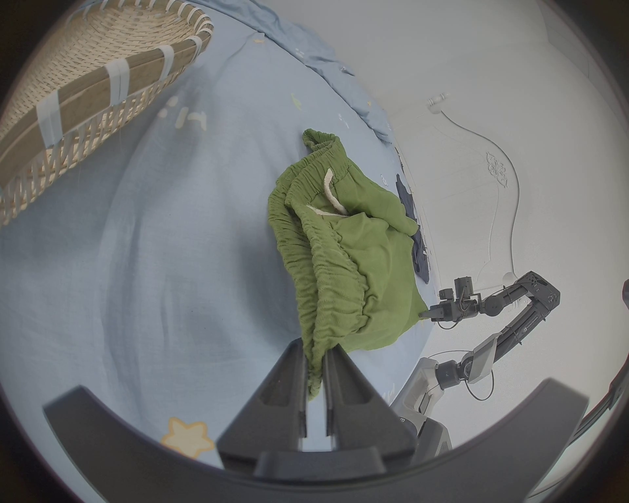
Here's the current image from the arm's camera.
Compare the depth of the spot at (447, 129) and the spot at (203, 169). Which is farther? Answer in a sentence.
The spot at (447, 129) sits farther back.

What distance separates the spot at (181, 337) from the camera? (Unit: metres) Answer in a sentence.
The camera is 0.08 m from the spot at (181, 337).

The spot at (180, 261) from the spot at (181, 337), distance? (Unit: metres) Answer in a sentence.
The distance is about 0.05 m.

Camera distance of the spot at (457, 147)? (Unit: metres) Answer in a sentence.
I'd estimate 0.74 m.

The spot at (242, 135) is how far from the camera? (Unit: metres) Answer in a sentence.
The depth is 0.15 m.

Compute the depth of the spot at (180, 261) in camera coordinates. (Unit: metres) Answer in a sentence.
That's 0.09 m.

